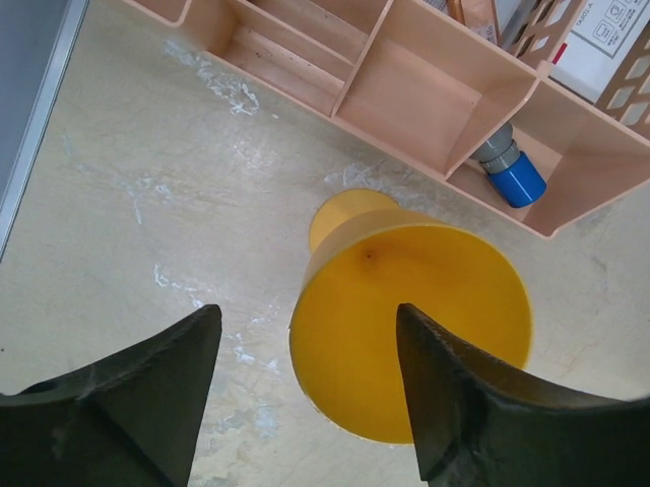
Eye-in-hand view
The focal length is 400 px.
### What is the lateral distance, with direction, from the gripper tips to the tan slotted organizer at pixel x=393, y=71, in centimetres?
Looks like 4.9 cm to the right.

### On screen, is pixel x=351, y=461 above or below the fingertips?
In the picture, pixel x=351, y=461 is below the fingertips.

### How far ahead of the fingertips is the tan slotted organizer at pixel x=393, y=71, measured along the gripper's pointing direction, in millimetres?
The tan slotted organizer at pixel x=393, y=71: 162 mm.

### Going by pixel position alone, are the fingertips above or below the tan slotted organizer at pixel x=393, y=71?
The fingertips appear below the tan slotted organizer at pixel x=393, y=71 in the photo.

